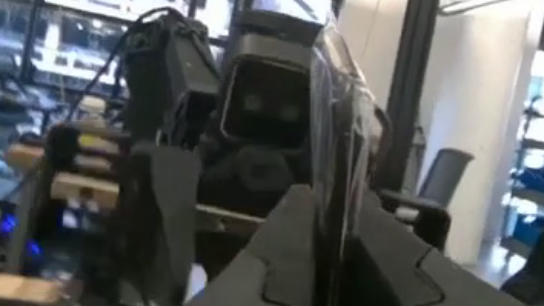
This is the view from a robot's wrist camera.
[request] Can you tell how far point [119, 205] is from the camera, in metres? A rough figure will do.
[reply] 0.21 metres.
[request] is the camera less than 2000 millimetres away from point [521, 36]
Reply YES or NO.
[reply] NO.
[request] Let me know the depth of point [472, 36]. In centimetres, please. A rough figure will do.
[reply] 418 centimetres.
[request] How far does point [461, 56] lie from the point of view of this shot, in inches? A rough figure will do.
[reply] 165 inches.
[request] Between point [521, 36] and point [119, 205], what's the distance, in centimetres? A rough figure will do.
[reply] 466 centimetres.
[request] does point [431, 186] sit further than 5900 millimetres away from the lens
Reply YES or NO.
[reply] NO.
